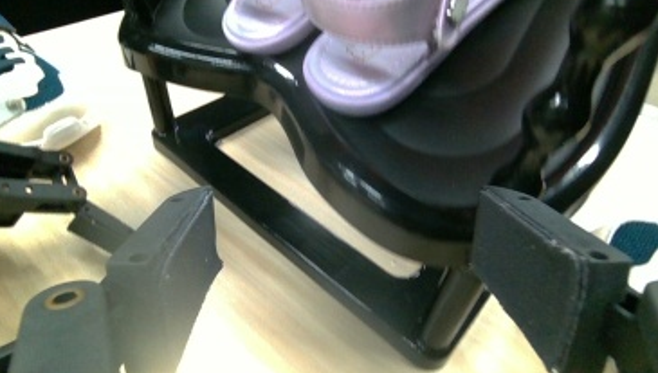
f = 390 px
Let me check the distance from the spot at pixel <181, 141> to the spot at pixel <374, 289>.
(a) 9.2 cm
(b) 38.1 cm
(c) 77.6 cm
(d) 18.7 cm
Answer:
(d)
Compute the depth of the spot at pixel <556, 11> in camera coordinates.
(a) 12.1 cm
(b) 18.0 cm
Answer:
(b)
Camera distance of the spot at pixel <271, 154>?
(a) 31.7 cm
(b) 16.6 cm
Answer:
(a)
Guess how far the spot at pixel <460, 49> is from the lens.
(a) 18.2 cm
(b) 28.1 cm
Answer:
(a)
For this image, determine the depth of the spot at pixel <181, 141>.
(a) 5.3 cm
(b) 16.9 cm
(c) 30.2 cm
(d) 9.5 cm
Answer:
(c)
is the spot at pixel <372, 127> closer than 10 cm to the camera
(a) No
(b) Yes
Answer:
(a)
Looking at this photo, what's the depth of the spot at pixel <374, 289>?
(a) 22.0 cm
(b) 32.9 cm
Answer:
(a)
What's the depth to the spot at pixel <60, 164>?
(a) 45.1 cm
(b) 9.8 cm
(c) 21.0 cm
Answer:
(c)
